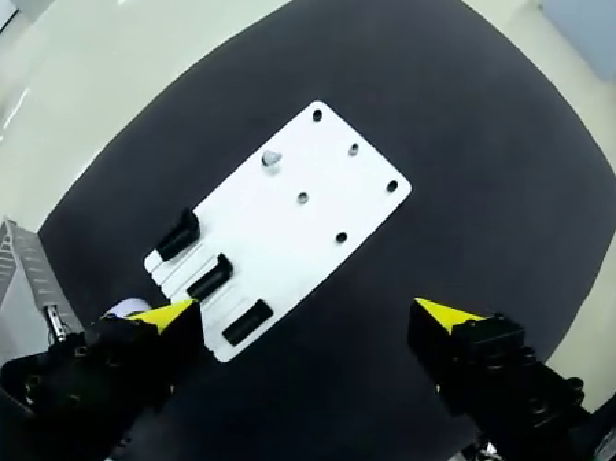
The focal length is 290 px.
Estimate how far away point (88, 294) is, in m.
0.305
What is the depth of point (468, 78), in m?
0.360
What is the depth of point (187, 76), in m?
0.367
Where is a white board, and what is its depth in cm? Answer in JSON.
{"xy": [281, 239], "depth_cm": 31.1}
